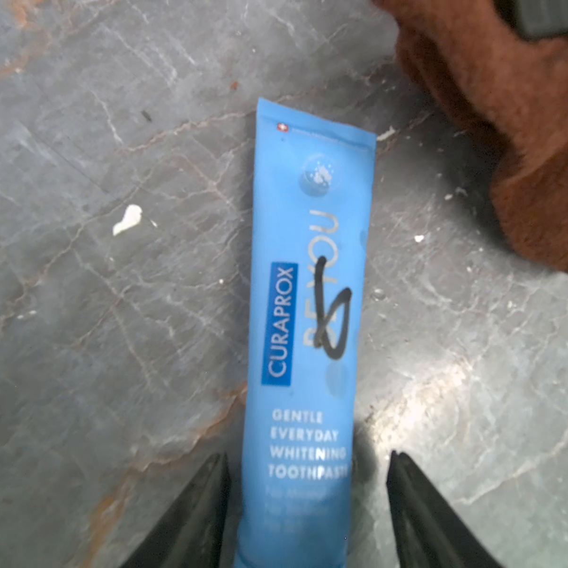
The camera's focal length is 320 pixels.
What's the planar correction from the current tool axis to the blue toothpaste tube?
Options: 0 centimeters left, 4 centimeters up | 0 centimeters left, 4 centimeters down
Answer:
0 centimeters left, 4 centimeters up
